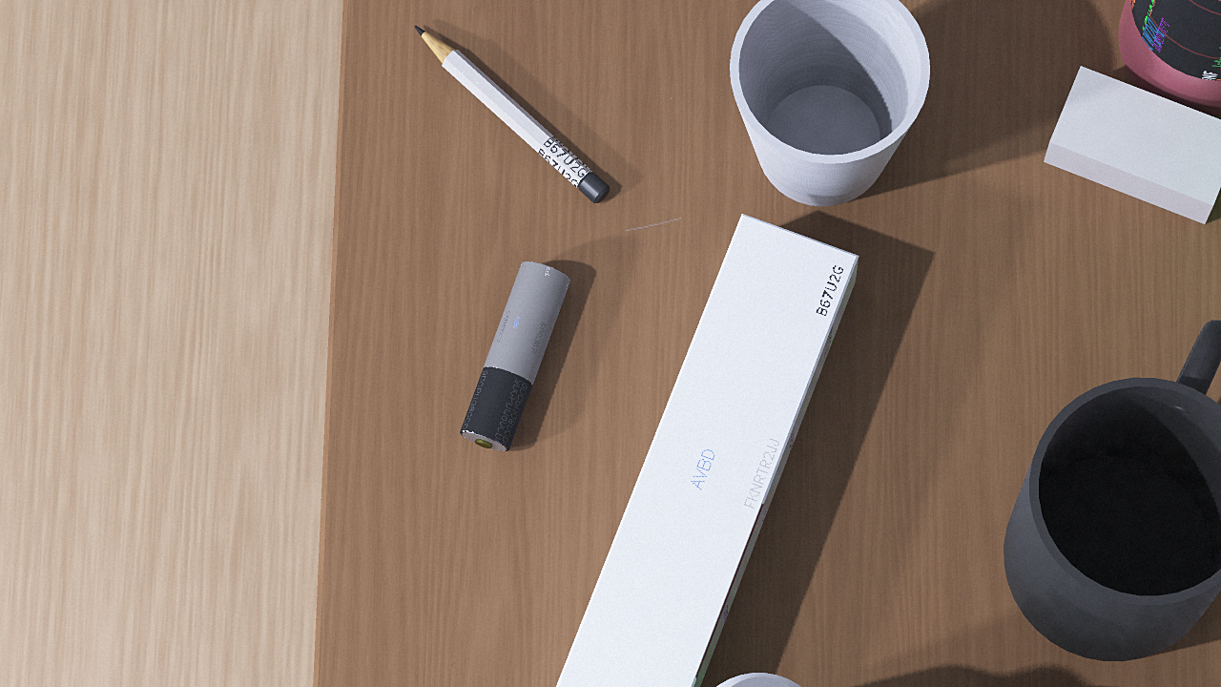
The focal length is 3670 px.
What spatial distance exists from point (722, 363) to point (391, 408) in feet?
0.399

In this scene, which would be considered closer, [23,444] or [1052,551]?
[1052,551]

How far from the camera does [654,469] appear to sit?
1.242 m

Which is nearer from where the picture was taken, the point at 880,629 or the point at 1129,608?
the point at 1129,608

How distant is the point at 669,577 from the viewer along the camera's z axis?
48.51 inches

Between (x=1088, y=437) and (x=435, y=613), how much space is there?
0.762ft

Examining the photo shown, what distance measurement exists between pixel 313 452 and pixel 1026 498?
1.012 m

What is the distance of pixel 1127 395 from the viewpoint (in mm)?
1186

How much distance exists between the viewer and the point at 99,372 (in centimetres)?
215.6

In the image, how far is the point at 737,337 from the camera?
4.110 ft

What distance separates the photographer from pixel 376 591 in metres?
1.270

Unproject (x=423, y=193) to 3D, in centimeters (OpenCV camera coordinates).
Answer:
(-6.7, -5.4, 130.6)

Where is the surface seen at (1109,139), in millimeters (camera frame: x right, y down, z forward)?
(174, -71, 1281)

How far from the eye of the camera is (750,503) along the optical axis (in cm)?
123.8

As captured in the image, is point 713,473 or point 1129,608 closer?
point 1129,608

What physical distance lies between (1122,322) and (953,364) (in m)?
0.061

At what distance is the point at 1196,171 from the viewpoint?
1.277 metres
